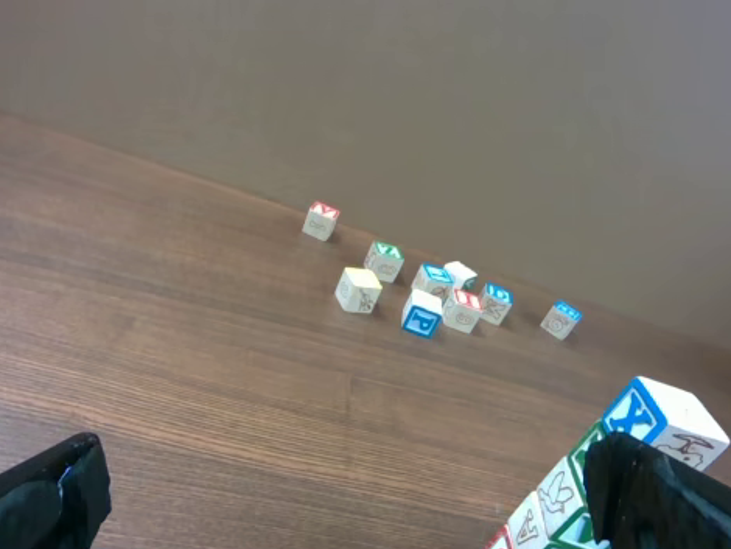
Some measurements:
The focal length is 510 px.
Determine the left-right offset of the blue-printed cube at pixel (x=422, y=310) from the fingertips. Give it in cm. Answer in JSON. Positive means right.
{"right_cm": 6.0}
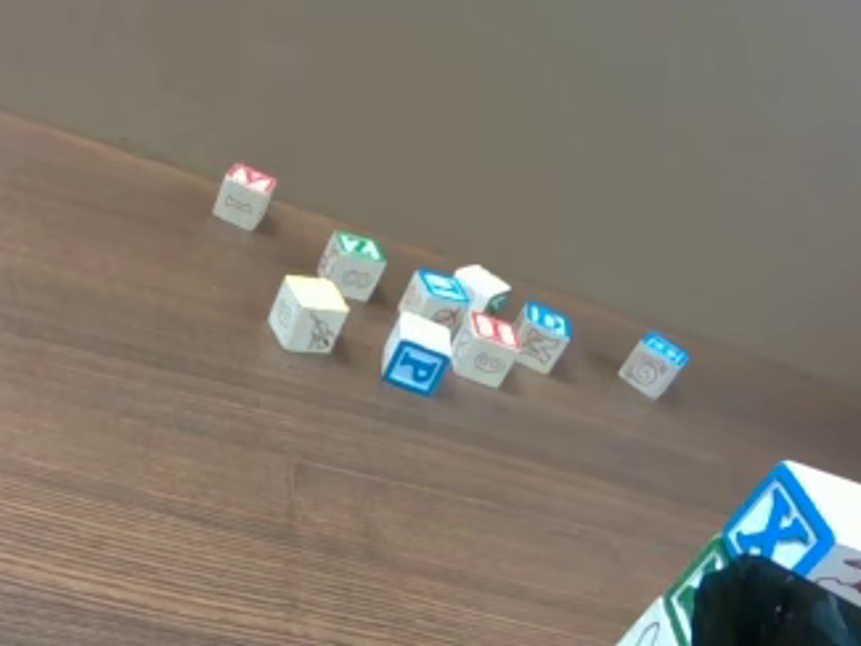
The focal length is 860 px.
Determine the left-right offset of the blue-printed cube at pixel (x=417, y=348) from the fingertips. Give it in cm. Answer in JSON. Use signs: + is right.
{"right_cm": 6.0}
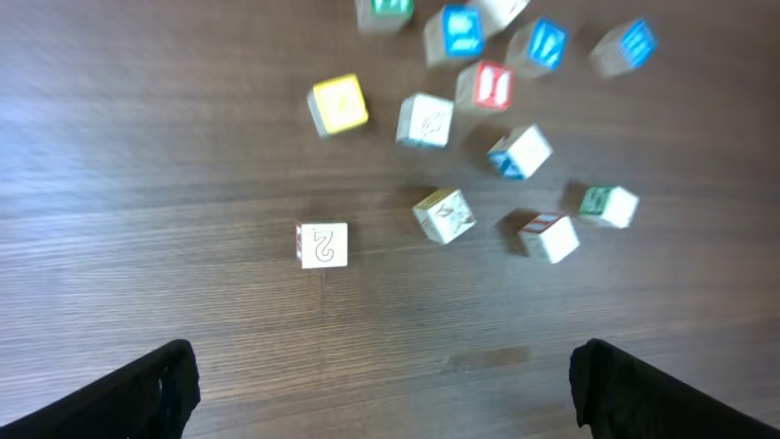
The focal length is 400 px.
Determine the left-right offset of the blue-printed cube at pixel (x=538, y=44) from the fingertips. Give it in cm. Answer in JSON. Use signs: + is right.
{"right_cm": 11.1}
